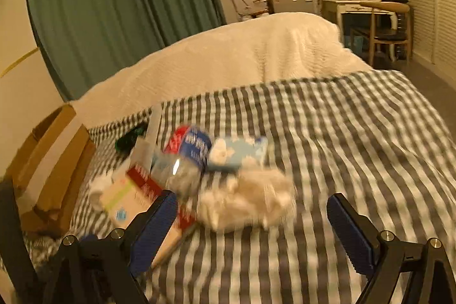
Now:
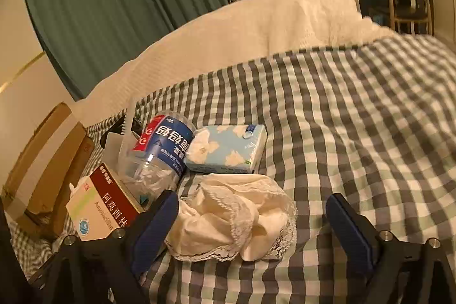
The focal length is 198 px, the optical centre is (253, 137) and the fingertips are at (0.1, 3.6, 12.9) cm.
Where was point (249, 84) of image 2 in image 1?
[251, 104]
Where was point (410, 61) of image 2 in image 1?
[376, 92]
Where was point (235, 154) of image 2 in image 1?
[249, 158]
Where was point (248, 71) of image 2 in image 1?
[250, 94]
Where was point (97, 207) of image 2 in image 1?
[135, 198]
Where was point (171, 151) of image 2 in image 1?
[197, 154]
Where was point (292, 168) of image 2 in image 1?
[289, 167]
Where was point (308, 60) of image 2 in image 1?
[298, 89]
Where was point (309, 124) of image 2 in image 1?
[299, 138]
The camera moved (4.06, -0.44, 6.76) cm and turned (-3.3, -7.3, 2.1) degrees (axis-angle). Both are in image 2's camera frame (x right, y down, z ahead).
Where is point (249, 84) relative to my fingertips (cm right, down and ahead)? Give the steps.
Same point in image 1: (251, 104)
Lens distortion: small
Corrected for the turn = (251, 104) rotated by (3.3, 7.3, -2.1) degrees = (275, 92)
Parallax in x = 275 - 249 = 26 px
Pixels from centre = 275 - 253 = 22 px
Depth = (focal length × move right - pixels from centre × move ahead) / parallax = (198 × 4.06 - 22 × 6.76) / 26 = (803.88 - 148.72) / 26 = 655.16 / 26 = 25.2 cm
Right of the camera ≈ -0.5 cm
Down from the camera ≈ -7.0 cm
Offset = (right, down, depth) - fingertips = (-0.5, -7.0, 25.2) - (0.1, 3.6, 12.9) = (-0.6, -10.6, 12.3) cm
Between the fingers? no
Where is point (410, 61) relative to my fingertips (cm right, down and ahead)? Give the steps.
Same point in image 1: (376, 92)
Lens distortion: too large to triangulate
Depth by eye ≈ 15.6 cm
Right of the camera ≈ 17.5 cm
Down from the camera ≈ -8.6 cm
Offset = (right, down, depth) - fingertips = (17.5, -8.6, 15.6) - (0.1, 3.6, 12.9) = (17.4, -12.2, 2.7) cm
Between the fingers? no
